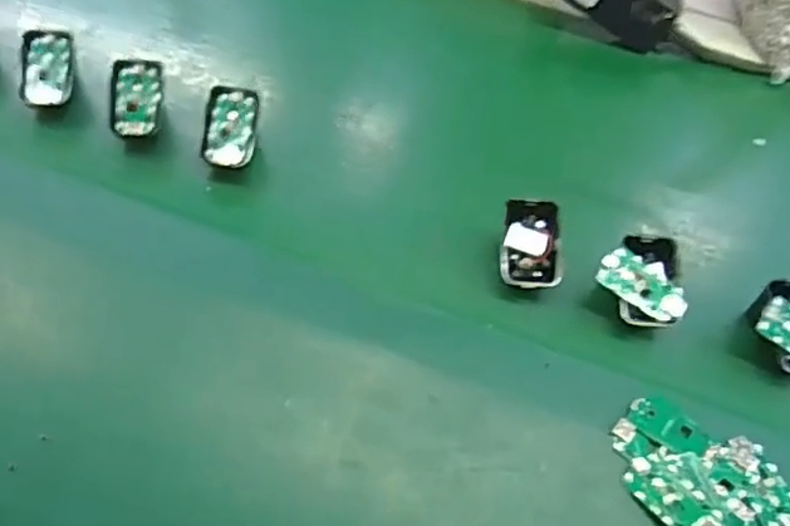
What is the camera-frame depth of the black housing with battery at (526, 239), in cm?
53.9
